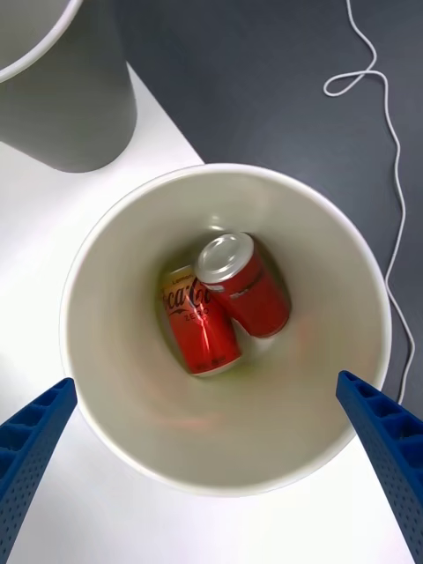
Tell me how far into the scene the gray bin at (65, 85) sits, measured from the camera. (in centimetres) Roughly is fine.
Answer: 27 centimetres
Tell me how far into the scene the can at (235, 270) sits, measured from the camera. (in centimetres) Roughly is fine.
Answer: 34 centimetres
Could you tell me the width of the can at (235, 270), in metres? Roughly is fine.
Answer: 0.06 metres
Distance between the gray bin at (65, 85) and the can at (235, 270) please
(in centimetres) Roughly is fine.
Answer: 21 centimetres
